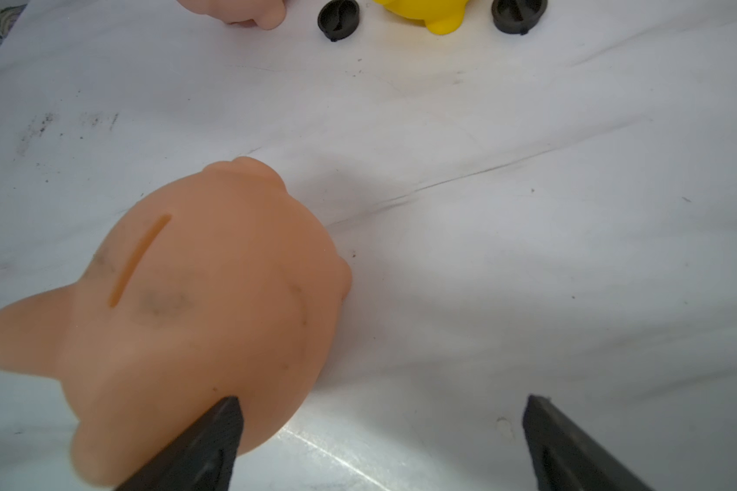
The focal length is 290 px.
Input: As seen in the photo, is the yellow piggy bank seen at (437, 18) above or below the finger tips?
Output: In the photo, the yellow piggy bank seen at (437, 18) is above the finger tips.
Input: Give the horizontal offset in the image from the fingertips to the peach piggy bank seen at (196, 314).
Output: The sideways correction needed to align the end effector with the peach piggy bank seen at (196, 314) is 5.3 centimeters left.
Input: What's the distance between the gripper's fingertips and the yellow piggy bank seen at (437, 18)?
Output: The yellow piggy bank seen at (437, 18) is located 23.3 centimeters from the end effector's fingertips.
